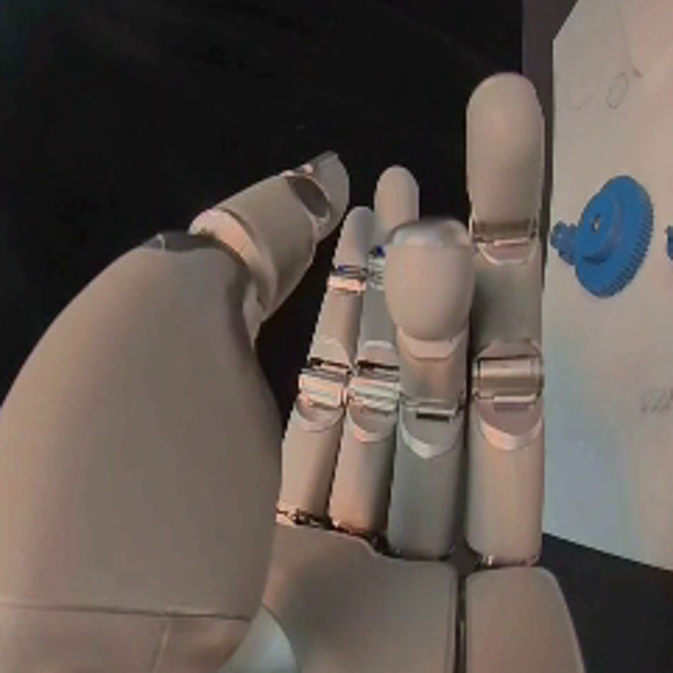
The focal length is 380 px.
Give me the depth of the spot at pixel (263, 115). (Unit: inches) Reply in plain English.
The depth of the spot at pixel (263, 115) is 24.8 inches.

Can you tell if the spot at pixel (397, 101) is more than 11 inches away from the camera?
yes

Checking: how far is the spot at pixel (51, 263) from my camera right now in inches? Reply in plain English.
The spot at pixel (51, 263) appears at a camera distance of 22.1 inches.

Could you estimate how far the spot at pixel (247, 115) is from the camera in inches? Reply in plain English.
The camera sees the spot at pixel (247, 115) at a depth of 24.6 inches.

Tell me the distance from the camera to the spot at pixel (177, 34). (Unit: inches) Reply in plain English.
The distance from the camera to the spot at pixel (177, 34) comes out to 24.8 inches.

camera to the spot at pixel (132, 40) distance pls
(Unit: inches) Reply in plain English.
Along the camera's viewing axis, the spot at pixel (132, 40) is 24.3 inches out.

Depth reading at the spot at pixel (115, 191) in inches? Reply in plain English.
The picture puts the spot at pixel (115, 191) at a depth of 23.1 inches.

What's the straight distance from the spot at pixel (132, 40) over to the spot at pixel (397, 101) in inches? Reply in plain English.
The distance of the spot at pixel (132, 40) from the spot at pixel (397, 101) is about 21.9 inches.

